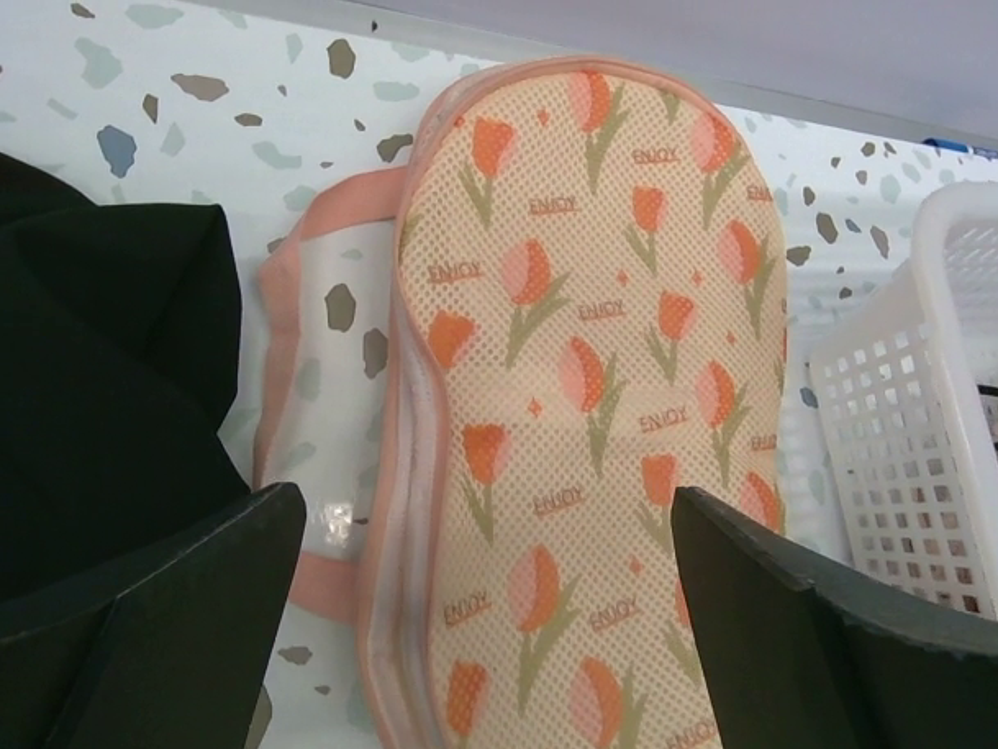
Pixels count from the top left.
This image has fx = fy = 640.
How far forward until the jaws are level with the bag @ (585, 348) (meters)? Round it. 0.10 m forward.
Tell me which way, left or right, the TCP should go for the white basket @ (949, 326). Going by the photo, right.
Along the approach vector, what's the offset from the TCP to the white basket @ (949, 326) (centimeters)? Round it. About 9 cm.
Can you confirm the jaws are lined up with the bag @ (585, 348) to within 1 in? No
